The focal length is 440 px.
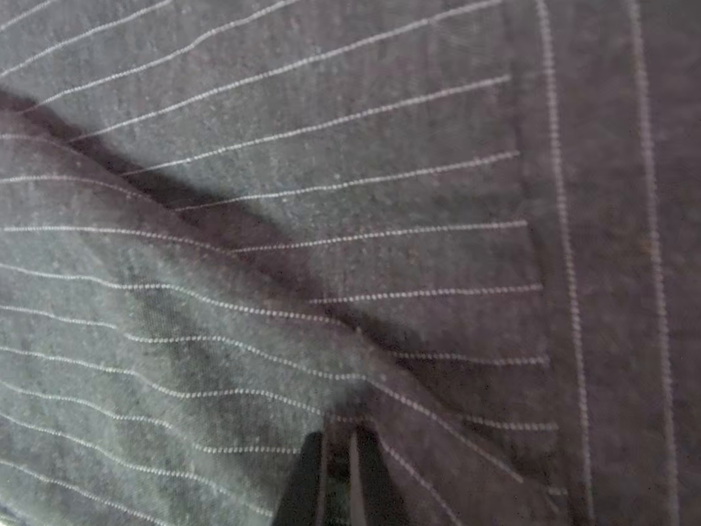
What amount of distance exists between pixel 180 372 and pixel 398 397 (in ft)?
0.193

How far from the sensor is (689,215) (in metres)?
0.069

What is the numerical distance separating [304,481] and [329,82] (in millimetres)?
71

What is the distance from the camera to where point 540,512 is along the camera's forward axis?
0.295ft

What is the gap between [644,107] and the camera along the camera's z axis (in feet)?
0.222

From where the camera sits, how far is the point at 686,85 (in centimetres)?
6.5

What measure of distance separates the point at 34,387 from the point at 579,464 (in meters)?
0.162

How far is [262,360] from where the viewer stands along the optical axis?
107mm

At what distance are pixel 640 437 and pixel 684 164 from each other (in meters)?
0.045

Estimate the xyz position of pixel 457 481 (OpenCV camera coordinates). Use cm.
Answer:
(2.1, 3.9, 9.2)

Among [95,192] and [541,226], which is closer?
[541,226]

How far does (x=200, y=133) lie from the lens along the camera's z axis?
10.6 centimetres

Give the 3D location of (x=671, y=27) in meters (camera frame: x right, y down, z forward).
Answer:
(0.048, -0.033, 0.064)

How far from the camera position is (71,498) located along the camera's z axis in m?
0.152

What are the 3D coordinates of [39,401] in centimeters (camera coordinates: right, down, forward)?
(-10.5, 4.3, 15.2)

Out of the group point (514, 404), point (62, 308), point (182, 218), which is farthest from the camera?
point (62, 308)

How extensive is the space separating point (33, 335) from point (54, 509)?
0.055 meters

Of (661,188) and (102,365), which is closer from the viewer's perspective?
(661,188)

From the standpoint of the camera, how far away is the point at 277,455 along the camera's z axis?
4.35 inches

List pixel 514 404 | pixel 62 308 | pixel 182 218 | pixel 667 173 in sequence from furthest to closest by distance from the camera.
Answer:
pixel 62 308 → pixel 182 218 → pixel 514 404 → pixel 667 173

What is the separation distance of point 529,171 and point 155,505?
132mm

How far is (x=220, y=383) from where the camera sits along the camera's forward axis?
4.53 inches

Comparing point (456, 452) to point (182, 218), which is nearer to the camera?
point (456, 452)
